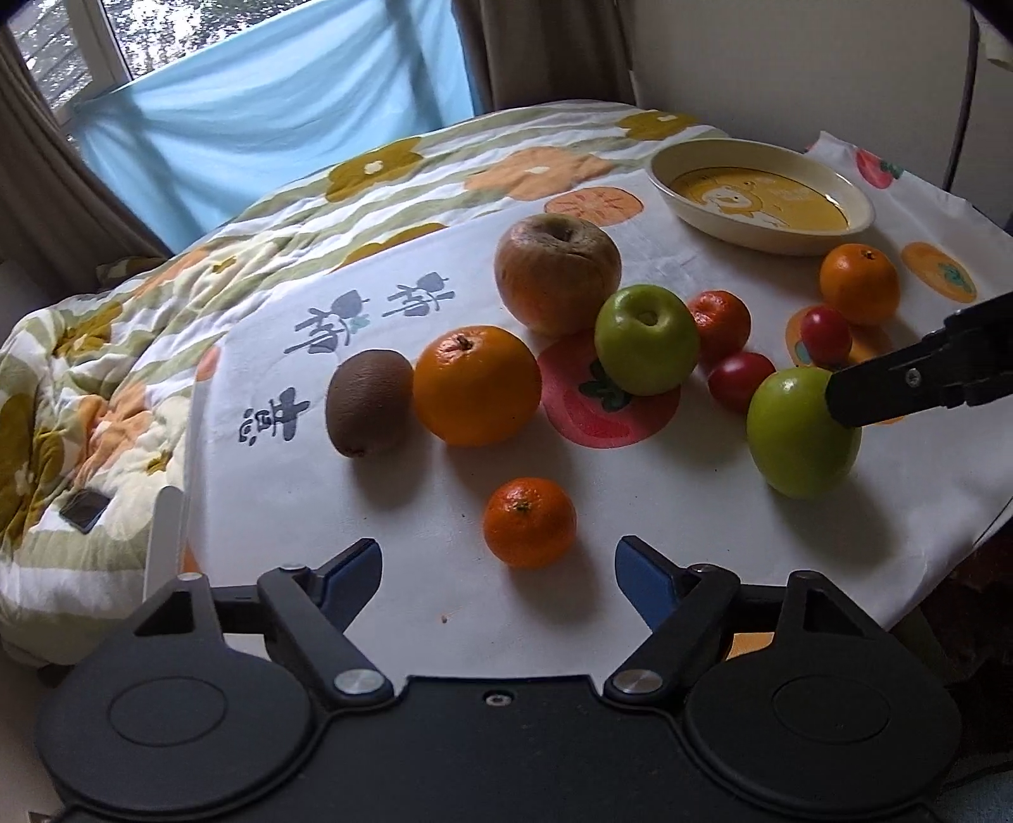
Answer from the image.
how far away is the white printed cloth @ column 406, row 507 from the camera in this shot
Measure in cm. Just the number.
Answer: 22.1
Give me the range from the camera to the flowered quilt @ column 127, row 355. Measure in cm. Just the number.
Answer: 77.2
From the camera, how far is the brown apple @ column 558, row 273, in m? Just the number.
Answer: 0.224
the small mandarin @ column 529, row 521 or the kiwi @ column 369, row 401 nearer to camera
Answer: small mandarin
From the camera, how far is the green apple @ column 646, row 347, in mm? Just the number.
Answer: 200
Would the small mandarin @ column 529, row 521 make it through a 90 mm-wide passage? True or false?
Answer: true
